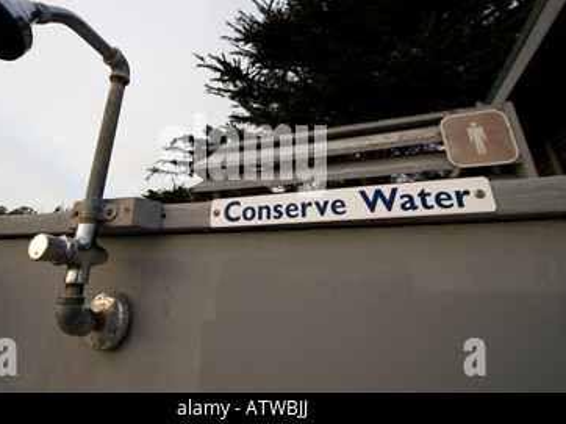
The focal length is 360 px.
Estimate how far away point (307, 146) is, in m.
1.142
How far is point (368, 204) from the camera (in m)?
0.646
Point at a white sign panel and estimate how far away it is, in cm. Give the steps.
Position in the image: (358, 202)
Opposite edges: (211, 215), (493, 196)
Apparent span = √((493 - 211)² + (215 - 196)²) = 283 px
True span ≈ 51.4 cm
Depth = focal length · true span / apparent span = 360 · 51.4 / 283 = 65.4 cm
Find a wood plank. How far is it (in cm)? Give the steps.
Position in the image: (340, 171)
Opposite edges: (189, 190), (446, 158)
Apparent span = √((446 - 189)² + (190 - 158)²) = 259 px
True span ≈ 71.1 cm
Depth = focal length · true span / apparent span = 360 · 71.1 / 259 = 98.8 cm
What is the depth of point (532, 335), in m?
0.566
